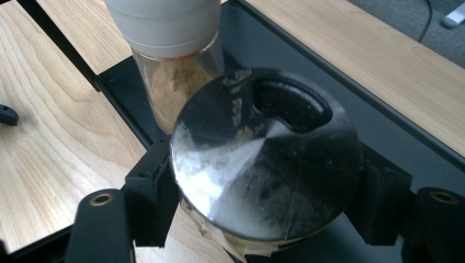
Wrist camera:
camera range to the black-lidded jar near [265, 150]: 7.1 centimeters
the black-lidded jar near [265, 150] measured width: 5.6 centimeters
